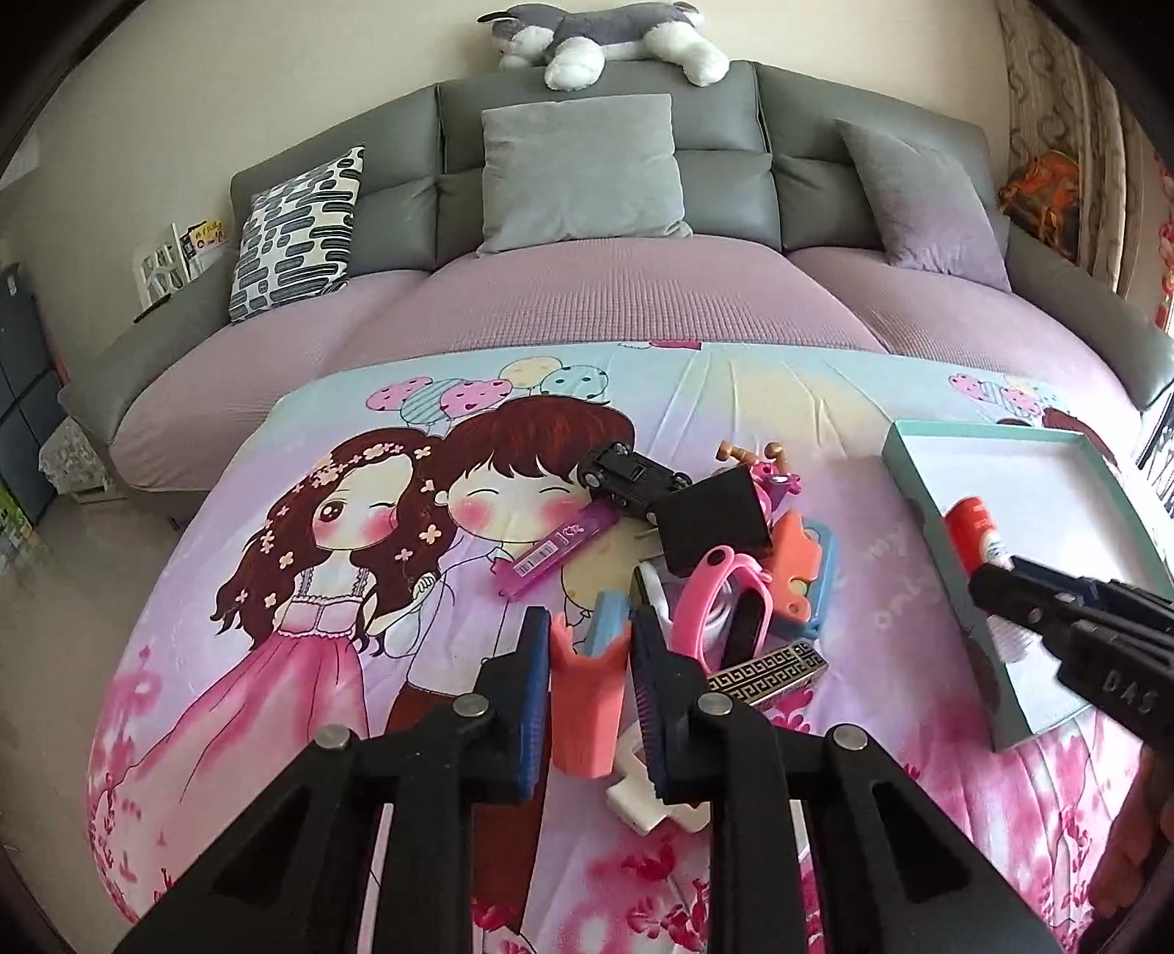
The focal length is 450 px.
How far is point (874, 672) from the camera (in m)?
0.184
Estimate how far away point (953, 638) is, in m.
0.183
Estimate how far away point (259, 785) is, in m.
0.152
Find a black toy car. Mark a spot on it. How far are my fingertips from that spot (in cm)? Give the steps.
Where the fingertips would meet: at (584, 622), depth ~ 13.1 cm
Black toy car: at (613, 472), depth ~ 26.5 cm
Ahead = object depth - fingertip depth = 26.5 - 13.1 = 13.4 cm
Right of the fingertips ~ 1.7 cm
Down from the fingertips ~ -5.4 cm
Distance = sqrt(ahead**2 + right**2 + down**2) = sqrt(13.4**2 + 1.7**2 + (-5.4)**2) = 14.5 cm
